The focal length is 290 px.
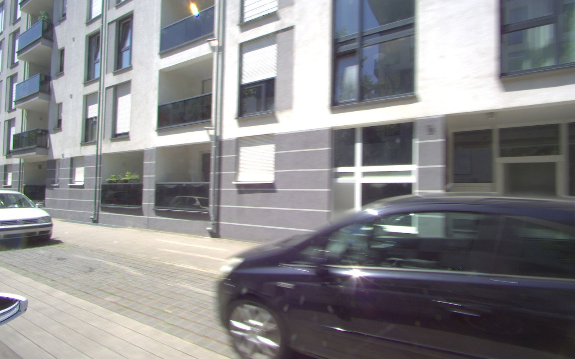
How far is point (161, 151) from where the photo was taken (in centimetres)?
1127

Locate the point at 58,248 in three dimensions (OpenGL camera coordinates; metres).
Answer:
(-5.68, -1.51, -7.28)

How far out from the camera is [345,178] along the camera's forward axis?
23.8 ft

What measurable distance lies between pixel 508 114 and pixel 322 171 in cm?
436

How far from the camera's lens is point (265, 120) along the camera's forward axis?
8506 millimetres

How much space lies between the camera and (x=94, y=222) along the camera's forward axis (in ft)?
41.7

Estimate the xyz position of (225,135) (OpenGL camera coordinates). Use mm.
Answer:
(-1988, 1520, -9313)

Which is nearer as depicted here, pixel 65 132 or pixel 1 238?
pixel 1 238

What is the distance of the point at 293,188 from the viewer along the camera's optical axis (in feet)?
25.9

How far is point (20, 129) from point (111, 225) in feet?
41.4

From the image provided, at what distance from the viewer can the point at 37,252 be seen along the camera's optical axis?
6730mm

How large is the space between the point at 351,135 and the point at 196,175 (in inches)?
254

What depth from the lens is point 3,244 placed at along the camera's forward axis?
25.1 feet

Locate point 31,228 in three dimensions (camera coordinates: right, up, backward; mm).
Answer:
(-6682, -1091, -7676)

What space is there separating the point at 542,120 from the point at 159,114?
38.8 feet

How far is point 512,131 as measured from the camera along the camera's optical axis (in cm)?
812

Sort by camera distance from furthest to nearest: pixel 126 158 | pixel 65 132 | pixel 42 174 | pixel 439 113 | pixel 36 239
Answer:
pixel 42 174, pixel 65 132, pixel 126 158, pixel 36 239, pixel 439 113

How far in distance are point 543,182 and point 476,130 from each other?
4057 mm

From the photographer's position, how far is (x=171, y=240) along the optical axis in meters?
8.57

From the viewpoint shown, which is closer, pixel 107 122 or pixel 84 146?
pixel 107 122

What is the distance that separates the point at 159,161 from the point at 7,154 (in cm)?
1586

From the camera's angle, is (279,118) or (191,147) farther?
(191,147)

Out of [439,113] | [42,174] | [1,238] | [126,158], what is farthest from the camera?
[42,174]
